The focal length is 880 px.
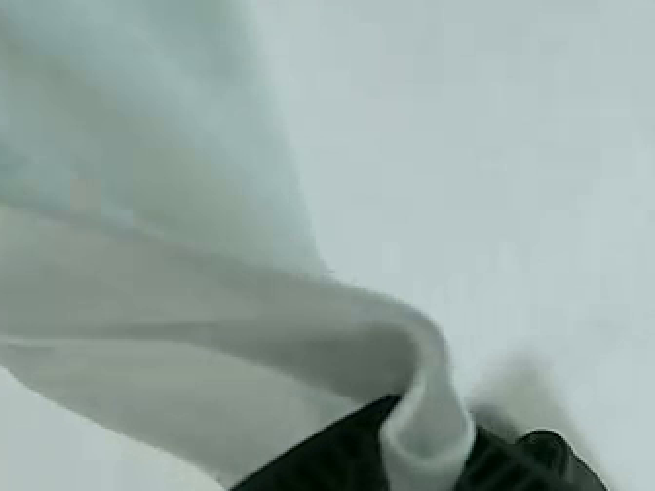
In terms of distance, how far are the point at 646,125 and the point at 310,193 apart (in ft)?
0.36

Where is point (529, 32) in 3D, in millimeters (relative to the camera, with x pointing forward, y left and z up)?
(257, -59, 63)

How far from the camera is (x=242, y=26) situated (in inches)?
9.35

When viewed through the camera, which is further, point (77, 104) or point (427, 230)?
point (427, 230)

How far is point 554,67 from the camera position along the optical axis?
0.26 meters

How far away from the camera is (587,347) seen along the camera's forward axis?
0.909 feet

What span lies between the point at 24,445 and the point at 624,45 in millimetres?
206

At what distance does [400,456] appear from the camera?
120 mm

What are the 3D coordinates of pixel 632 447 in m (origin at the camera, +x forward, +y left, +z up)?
(0.287, -0.104, -0.069)

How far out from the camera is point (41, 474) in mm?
248

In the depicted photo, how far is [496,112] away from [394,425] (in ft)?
0.51

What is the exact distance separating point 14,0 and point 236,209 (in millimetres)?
66

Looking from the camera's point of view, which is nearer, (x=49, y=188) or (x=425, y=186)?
(x=49, y=188)

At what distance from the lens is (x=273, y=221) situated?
0.24 metres

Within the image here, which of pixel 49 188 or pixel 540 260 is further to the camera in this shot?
pixel 540 260

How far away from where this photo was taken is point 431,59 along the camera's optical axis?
0.25m

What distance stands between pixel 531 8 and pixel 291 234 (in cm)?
9.6

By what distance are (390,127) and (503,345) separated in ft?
0.25

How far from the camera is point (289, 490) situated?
0.360ft

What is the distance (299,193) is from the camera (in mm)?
251

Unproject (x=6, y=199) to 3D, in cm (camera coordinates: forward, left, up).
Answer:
(20.5, 6.8, 0.9)
